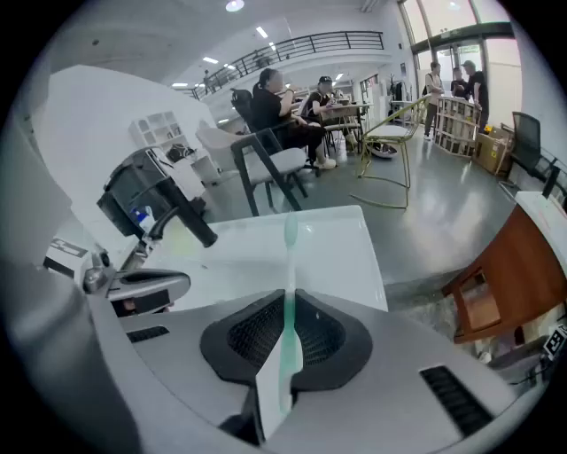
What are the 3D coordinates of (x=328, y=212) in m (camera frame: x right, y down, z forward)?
(0.072, -0.028, 0.251)

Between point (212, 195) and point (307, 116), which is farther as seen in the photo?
point (212, 195)

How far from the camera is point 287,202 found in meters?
1.209

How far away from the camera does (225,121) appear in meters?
4.223

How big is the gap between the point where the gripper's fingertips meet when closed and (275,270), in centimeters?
10.4

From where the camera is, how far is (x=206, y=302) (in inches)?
7.83

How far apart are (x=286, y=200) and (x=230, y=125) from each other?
5542mm

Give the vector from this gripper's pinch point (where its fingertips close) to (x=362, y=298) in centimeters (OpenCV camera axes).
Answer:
(9.4, 3.3, 3.3)

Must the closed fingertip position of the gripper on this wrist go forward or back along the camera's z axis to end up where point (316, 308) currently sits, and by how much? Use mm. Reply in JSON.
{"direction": "back", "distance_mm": 29}

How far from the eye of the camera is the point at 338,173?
1342 mm

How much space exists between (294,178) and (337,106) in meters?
0.761

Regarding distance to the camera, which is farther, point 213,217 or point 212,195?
point 212,195

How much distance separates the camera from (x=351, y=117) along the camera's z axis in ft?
4.172

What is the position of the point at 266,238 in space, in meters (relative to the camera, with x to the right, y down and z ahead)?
(-0.048, 0.024, 0.260)

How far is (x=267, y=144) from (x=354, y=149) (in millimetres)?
1426

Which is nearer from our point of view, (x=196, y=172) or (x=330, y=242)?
(x=330, y=242)

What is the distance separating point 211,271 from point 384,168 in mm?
1692

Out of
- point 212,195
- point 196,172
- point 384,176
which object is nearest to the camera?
point 384,176

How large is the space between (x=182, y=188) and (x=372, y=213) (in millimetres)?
1905

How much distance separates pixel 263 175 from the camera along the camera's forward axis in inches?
24.81

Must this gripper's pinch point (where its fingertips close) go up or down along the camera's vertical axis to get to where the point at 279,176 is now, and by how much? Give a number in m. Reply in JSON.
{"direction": "up", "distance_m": 0.281}

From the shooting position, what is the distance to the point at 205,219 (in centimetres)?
148.2

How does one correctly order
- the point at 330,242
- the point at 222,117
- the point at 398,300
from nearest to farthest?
the point at 330,242 → the point at 398,300 → the point at 222,117

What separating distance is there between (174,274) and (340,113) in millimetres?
2009

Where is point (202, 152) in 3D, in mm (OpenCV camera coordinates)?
(-1852, -1556, 2314)

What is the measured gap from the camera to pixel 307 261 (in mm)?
202

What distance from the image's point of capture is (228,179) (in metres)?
2.411
